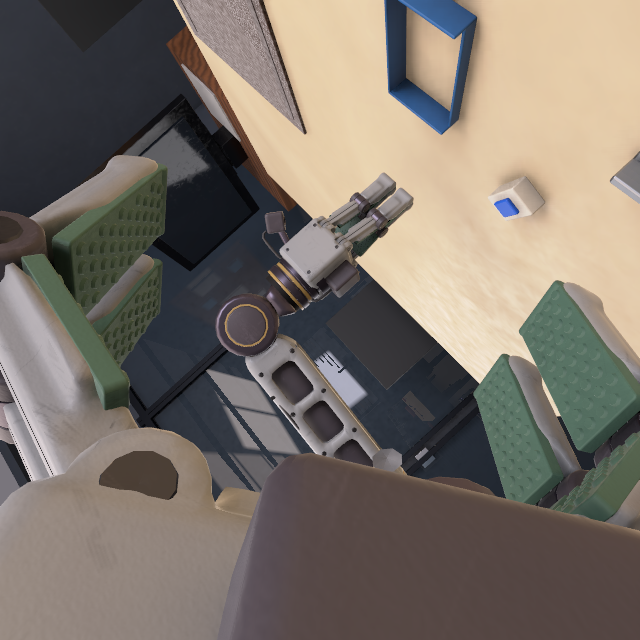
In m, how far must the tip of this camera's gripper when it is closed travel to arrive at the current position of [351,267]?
0.371

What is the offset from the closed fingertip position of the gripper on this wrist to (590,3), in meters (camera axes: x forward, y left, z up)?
(0.126, -0.156, 0.183)

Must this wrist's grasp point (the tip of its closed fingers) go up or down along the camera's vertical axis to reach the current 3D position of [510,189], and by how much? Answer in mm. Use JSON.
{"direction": "up", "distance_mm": 122}

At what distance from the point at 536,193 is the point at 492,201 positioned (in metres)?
0.050

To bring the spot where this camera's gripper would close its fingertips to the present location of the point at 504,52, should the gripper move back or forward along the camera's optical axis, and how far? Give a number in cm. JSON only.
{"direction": "forward", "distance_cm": 20.4}

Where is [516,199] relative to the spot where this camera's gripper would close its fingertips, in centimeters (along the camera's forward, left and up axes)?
(29.8, -18.9, 11.3)

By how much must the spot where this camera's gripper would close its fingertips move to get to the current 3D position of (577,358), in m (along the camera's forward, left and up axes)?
(-0.026, -0.057, -0.017)

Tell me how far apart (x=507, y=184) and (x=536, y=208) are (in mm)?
42

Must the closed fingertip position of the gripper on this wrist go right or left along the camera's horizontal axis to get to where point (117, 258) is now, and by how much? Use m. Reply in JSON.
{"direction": "left", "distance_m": 0.054}

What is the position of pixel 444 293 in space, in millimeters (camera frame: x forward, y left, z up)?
(938, -269, 57)

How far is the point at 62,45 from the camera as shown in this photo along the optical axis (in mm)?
2988

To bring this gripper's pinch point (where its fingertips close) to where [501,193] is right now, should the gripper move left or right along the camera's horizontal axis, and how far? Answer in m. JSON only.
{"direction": "right", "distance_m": 0.180}

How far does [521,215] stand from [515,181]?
35mm

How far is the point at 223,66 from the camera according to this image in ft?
3.386

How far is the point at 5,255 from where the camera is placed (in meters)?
0.071

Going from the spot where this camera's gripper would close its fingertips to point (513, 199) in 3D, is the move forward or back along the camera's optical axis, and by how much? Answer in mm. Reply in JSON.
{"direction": "forward", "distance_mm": 302}

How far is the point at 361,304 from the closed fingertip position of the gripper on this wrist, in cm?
212.0

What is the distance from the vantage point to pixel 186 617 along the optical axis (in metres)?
0.038

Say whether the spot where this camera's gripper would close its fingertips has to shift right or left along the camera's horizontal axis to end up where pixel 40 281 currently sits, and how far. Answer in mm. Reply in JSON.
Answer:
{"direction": "left", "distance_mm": 52}

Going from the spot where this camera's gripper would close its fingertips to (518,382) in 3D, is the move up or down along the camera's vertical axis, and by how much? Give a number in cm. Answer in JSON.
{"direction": "down", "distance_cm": 2.7}
